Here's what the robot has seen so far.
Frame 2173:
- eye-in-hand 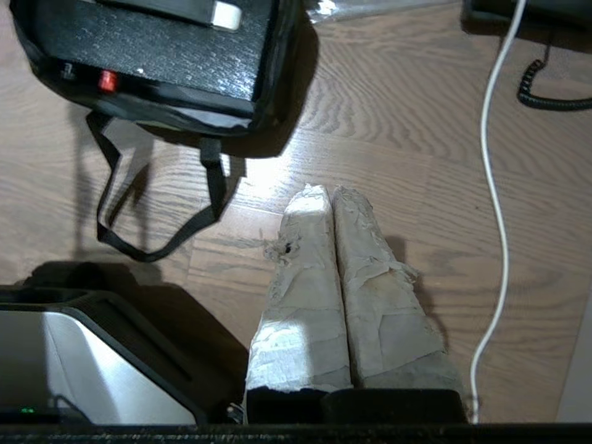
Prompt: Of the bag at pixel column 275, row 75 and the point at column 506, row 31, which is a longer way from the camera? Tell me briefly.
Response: It's the point at column 506, row 31.

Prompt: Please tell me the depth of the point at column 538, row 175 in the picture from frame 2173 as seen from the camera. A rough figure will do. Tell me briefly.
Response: Depth: 58 centimeters.

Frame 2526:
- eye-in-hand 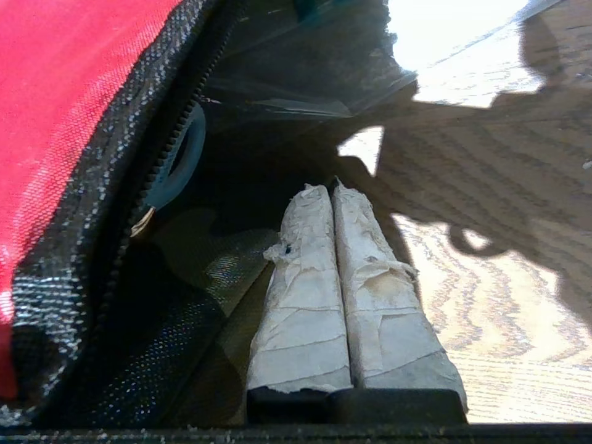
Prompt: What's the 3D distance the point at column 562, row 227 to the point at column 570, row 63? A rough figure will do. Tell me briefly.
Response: About 6 centimeters apart.

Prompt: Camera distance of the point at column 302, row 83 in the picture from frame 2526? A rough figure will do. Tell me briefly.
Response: It's about 17 centimeters away.

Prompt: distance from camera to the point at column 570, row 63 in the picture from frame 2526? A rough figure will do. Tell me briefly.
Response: 14 centimeters, roughly.

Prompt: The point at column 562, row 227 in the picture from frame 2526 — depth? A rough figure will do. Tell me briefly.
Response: Looks like 16 centimeters.

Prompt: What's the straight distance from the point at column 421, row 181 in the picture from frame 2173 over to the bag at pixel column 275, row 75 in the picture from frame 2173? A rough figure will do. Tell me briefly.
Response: Estimated: 28 centimeters.

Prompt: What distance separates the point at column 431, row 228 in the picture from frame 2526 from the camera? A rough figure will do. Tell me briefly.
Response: Around 19 centimeters.

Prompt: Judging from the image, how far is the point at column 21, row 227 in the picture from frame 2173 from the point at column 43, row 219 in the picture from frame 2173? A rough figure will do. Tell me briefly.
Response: Somewhere around 4 centimeters.

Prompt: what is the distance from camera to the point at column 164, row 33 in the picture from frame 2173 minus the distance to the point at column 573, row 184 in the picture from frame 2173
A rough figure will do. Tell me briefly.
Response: That's about -15 centimeters.

